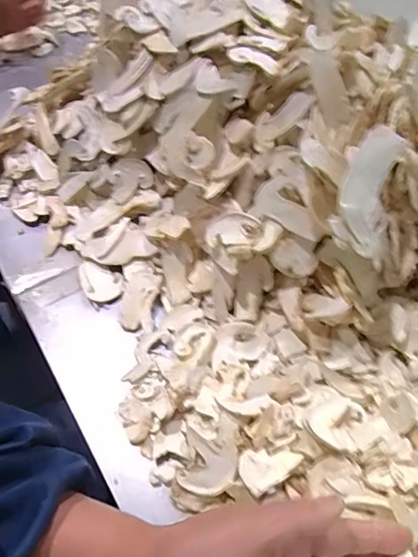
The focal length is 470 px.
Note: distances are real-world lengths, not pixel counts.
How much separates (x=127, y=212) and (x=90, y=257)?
7.0 centimetres

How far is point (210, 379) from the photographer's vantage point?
1.448 ft

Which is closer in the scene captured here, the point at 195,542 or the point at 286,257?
the point at 195,542

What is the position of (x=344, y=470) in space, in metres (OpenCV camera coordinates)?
(0.110, 0.156, 0.391)

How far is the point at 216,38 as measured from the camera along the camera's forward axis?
0.508 meters

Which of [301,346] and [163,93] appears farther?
[163,93]

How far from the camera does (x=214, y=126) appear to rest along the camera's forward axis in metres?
0.508

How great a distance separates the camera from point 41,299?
514 mm

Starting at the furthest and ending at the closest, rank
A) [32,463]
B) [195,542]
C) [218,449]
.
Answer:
[218,449] → [32,463] → [195,542]

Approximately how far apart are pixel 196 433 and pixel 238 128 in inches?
11.91

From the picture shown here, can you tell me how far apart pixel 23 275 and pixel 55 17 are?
57.3 cm

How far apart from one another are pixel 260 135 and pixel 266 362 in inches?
9.01

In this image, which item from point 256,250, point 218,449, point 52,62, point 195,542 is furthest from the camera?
point 52,62

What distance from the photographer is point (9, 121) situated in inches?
24.21

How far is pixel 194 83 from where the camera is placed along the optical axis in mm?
504

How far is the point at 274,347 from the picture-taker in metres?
0.469

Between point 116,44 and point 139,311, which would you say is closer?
point 139,311

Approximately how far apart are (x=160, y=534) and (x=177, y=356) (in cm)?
19.6

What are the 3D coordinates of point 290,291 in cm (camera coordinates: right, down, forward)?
(8.2, 1.3, 47.5)

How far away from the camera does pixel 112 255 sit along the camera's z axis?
0.527 meters

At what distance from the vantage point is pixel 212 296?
490 mm

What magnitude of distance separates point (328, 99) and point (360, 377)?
26.1cm

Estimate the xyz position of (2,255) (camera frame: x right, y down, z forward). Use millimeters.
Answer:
(-243, -27, 552)
